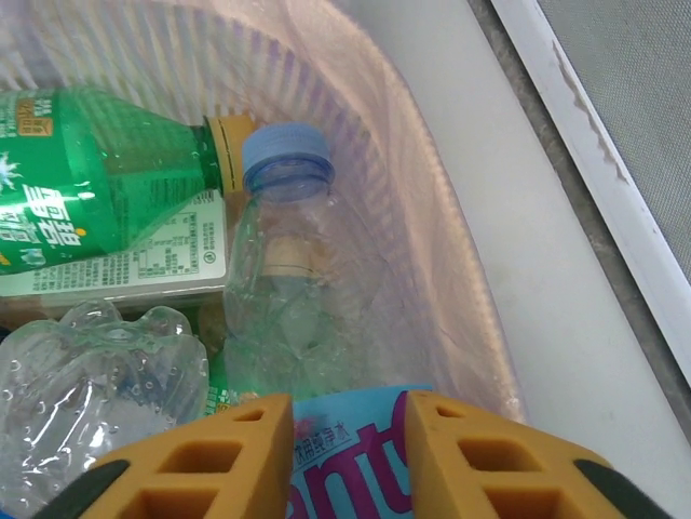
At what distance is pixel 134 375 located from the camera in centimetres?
12.9

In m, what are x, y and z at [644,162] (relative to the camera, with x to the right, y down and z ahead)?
(0.167, -0.054, 0.236)

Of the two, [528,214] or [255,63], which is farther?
[528,214]

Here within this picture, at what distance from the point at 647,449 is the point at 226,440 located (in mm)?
375

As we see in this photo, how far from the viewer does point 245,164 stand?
14.2cm

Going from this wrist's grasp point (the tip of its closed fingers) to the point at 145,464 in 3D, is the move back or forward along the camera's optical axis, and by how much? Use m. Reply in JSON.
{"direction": "back", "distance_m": 0.031}

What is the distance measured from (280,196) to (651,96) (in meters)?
0.210

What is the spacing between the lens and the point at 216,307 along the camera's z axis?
175 mm

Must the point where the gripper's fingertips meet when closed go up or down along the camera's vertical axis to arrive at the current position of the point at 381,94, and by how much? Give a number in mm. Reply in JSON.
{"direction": "up", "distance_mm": 80}

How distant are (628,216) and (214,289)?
0.773ft

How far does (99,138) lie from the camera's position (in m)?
0.141

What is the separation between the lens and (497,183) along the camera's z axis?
1.111 feet

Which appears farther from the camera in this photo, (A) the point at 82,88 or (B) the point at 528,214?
(B) the point at 528,214

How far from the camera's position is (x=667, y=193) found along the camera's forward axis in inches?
9.09

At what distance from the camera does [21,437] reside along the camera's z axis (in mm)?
113

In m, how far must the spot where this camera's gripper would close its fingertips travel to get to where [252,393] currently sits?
0.049

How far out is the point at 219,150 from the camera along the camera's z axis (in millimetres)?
158

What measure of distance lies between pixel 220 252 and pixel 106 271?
42 mm

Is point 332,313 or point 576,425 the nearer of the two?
point 332,313

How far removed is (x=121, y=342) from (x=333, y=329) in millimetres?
67

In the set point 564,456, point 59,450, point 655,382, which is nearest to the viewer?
point 564,456

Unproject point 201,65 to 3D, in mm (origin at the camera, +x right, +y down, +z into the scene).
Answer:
(-51, -68, 149)

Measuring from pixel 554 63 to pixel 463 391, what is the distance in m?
0.236

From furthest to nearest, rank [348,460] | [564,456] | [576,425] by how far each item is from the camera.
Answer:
[576,425]
[348,460]
[564,456]

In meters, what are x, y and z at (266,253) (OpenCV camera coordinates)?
(-0.026, -0.002, 0.137)

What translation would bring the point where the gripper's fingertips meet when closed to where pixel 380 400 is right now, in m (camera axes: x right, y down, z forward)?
(0.007, -0.003, 0.000)

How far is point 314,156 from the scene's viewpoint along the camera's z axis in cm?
14.0
